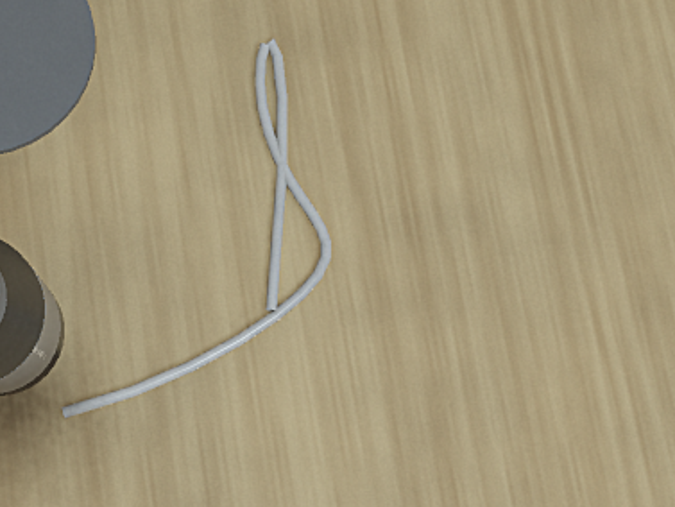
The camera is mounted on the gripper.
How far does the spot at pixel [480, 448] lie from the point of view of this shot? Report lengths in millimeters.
Estimated at 374 mm.
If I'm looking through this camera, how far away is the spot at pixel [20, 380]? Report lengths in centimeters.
That's 32.2 cm.
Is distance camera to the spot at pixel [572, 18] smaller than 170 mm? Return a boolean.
False
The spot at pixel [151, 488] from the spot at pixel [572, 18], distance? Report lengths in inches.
Looks like 9.3 in.
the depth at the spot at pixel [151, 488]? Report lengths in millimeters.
Roughly 353 mm.
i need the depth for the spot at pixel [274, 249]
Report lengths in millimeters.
About 371 mm from the camera.
